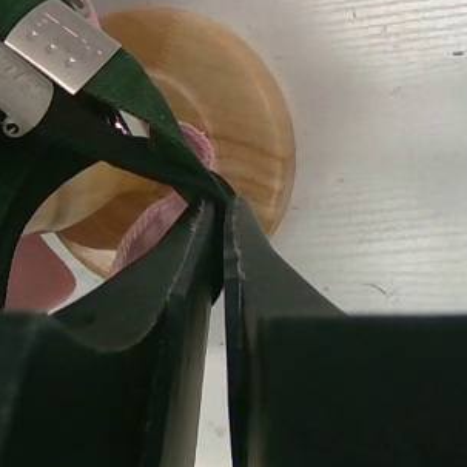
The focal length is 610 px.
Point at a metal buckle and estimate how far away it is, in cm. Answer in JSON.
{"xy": [62, 47], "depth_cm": 14.7}
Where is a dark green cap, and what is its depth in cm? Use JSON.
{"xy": [145, 117], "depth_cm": 14.7}
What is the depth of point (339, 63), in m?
0.296
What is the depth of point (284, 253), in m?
0.321
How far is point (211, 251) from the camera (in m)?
0.106
